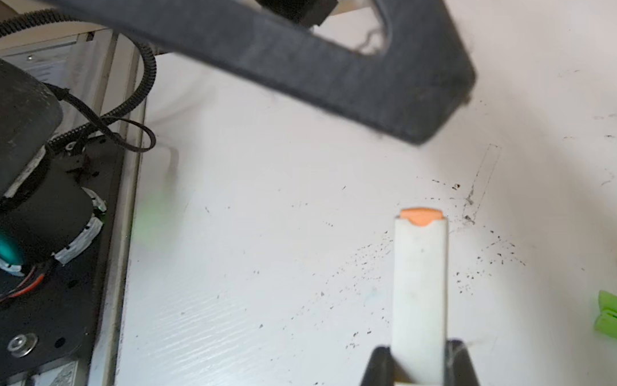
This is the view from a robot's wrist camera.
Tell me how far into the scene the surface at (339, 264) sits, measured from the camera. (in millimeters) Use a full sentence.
In camera coordinates, the surface at (339, 264) has a depth of 309 mm.

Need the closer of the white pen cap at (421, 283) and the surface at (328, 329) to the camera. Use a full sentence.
Comparing the white pen cap at (421, 283) and the surface at (328, 329), the smaller distance from the camera belongs to the white pen cap at (421, 283).

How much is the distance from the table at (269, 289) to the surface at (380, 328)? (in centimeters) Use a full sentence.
The distance separating the table at (269, 289) and the surface at (380, 328) is roughly 8.8 cm.

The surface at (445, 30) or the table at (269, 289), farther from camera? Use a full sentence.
Comparing the table at (269, 289) and the surface at (445, 30), the more distant object is the table at (269, 289).

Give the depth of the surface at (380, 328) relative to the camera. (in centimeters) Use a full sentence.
The surface at (380, 328) has a depth from the camera of 27.3 cm.

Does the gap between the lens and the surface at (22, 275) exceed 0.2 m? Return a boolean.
true

